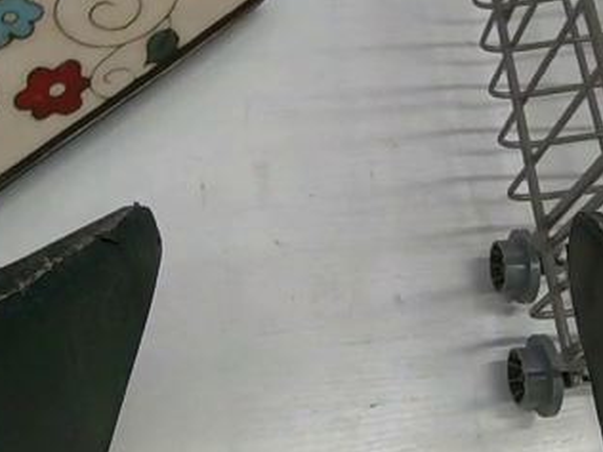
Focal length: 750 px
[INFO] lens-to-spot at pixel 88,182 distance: 39.0 cm
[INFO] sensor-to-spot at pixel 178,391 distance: 35.2 cm
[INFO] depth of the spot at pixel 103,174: 39.1 cm
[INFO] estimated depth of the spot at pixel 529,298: 34.9 cm
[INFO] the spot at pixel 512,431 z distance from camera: 34.9 cm
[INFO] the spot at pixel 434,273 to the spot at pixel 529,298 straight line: 5.0 cm
